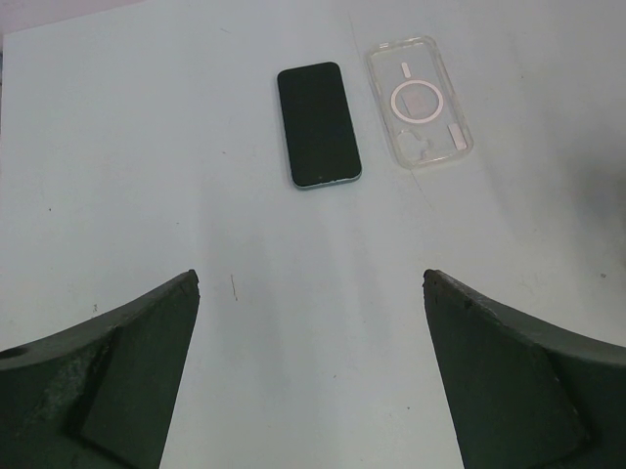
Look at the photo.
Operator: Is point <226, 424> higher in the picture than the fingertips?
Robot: No
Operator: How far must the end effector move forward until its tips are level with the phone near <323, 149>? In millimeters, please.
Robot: 236 millimeters
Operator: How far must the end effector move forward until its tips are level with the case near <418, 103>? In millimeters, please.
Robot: 284 millimeters
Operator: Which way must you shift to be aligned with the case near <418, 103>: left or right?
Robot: Right
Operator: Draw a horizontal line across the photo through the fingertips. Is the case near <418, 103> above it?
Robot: Yes
